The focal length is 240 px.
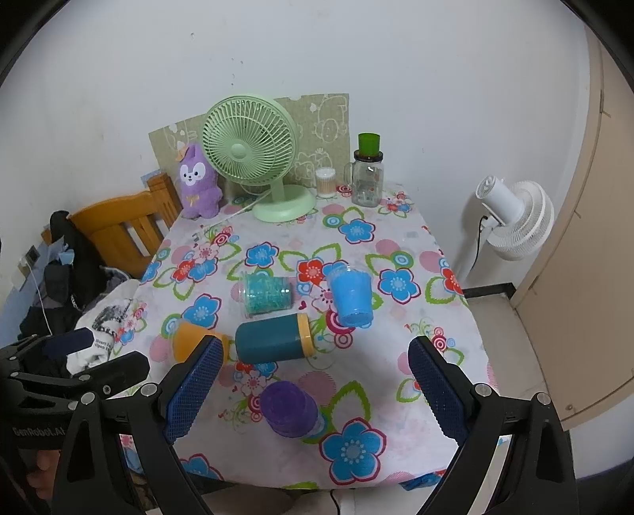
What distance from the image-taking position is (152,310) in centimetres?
43.1

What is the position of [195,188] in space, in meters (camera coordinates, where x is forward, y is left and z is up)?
(0.585, 0.329, 0.227)

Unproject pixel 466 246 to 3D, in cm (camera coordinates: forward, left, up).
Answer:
(90.1, -64.8, 10.5)

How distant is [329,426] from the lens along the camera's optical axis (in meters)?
0.275

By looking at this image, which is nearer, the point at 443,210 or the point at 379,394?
the point at 379,394

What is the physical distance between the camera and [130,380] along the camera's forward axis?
9.8cm

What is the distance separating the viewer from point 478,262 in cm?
101.9

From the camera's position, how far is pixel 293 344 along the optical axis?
1.032ft

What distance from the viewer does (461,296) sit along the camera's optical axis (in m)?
0.395

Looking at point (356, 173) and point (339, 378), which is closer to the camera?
point (339, 378)

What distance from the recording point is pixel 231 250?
537 millimetres

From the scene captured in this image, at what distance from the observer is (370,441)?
0.832 ft

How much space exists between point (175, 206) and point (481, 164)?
1037 millimetres

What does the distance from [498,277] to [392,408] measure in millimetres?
1250

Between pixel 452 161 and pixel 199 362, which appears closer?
pixel 199 362

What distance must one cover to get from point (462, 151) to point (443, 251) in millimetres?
435

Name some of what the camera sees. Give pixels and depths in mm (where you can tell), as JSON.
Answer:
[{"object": "yellow band", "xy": [305, 335]}, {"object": "orange cup", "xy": [186, 345], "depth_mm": 308}, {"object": "purple cup", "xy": [289, 408], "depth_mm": 229}, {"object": "light blue cup", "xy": [352, 295], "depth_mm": 356}, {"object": "teal glitter cup", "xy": [268, 295], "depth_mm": 375}]

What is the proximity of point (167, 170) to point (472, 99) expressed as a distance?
975 millimetres
